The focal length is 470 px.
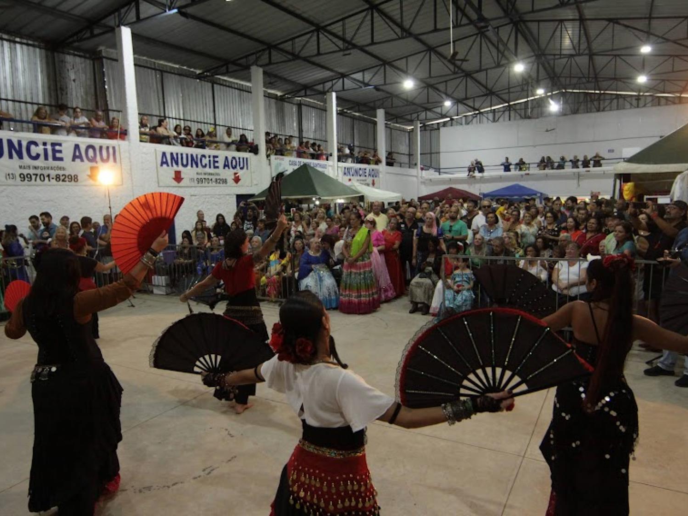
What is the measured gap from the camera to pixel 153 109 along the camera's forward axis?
56.3ft

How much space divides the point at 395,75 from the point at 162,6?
1225cm

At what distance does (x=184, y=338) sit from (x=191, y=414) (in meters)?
2.20

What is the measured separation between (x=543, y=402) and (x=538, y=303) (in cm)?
162

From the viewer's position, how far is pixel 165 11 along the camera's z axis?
39.2 feet

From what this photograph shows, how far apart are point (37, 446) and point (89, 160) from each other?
10.8m

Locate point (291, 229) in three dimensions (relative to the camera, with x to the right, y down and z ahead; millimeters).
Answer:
(-1204, -653, 10649)

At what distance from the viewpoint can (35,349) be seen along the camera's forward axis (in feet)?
20.1

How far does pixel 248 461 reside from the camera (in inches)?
134

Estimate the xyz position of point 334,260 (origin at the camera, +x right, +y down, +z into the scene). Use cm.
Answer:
(-17, 5, 818)

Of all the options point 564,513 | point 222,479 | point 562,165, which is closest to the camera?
point 564,513

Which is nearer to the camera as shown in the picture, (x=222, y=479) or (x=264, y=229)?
(x=222, y=479)

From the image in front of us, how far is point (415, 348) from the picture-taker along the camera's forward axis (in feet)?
5.86

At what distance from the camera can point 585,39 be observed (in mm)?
18869

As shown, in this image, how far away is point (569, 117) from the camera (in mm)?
29241

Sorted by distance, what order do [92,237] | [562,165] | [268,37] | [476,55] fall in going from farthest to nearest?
[562,165] > [476,55] > [268,37] > [92,237]

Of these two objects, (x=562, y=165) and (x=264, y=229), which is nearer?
(x=264, y=229)

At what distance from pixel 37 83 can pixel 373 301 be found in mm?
13148

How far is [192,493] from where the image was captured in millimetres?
3032

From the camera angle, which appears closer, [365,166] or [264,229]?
[264,229]

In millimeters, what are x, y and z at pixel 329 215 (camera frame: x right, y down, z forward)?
(-517, -1480, 16336)

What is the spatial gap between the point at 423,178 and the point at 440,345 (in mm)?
29595

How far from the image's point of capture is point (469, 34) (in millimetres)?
18446
